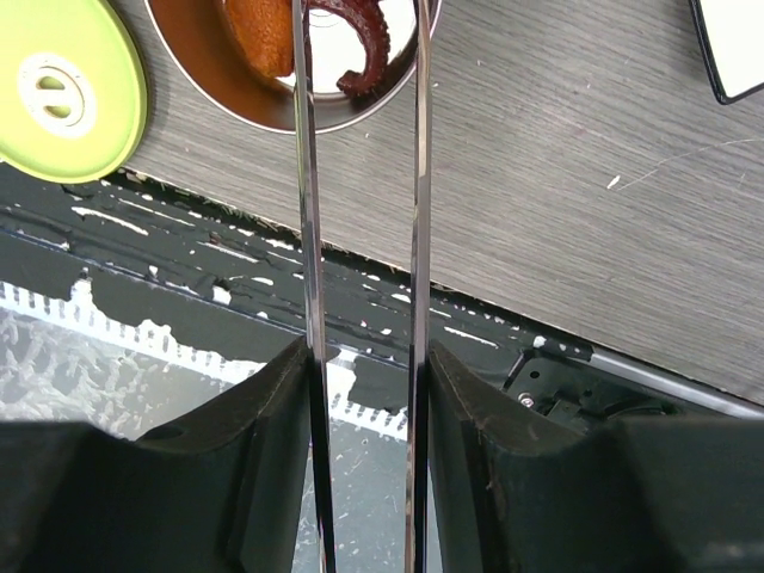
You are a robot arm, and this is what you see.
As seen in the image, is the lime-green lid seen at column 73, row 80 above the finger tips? Yes.
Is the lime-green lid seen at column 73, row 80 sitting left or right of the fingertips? With the gripper as reference, the lime-green lid seen at column 73, row 80 sits to the left.
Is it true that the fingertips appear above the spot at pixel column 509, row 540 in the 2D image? Yes.
